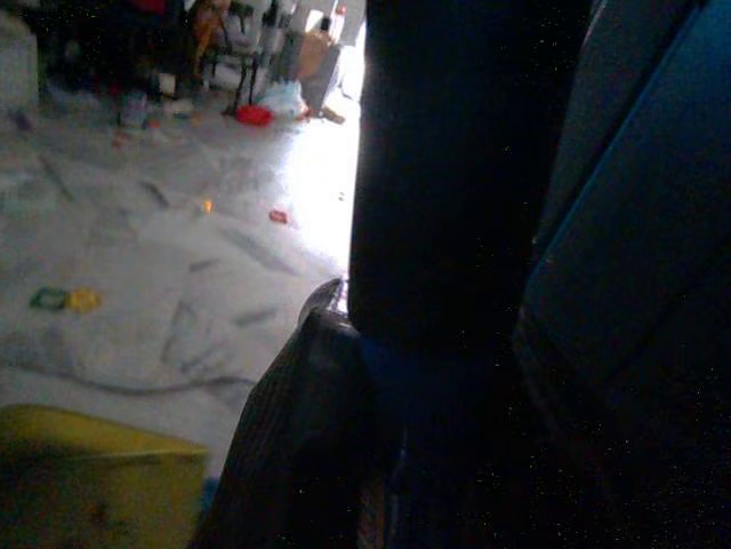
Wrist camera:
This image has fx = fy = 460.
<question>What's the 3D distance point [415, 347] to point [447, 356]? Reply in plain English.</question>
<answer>Taking depth into account, point [415, 347] and point [447, 356] are 0.004 m apart.</answer>
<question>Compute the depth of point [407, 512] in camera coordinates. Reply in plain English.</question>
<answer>The depth of point [407, 512] is 0.066 m.</answer>
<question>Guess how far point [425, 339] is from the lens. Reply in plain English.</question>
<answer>Point [425, 339] is at a depth of 0.061 m.</answer>
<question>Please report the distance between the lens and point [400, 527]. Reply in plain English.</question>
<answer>From where the picture was taken, point [400, 527] is about 0.066 m away.</answer>
